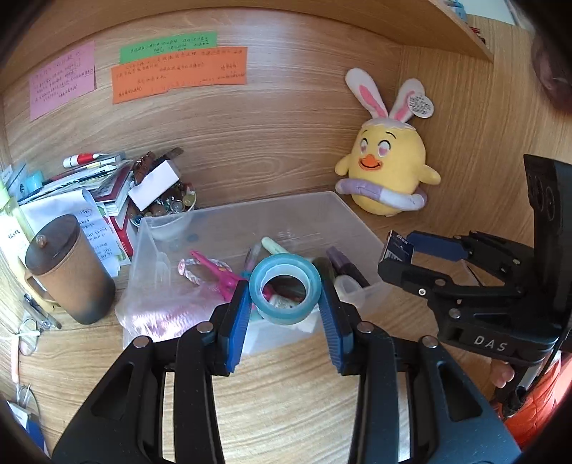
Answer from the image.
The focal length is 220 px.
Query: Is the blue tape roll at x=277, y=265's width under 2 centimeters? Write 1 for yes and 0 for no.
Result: 0
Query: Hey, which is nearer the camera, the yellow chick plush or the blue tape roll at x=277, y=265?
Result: blue tape roll
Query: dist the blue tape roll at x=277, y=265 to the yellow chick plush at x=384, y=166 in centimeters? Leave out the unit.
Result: 28.5
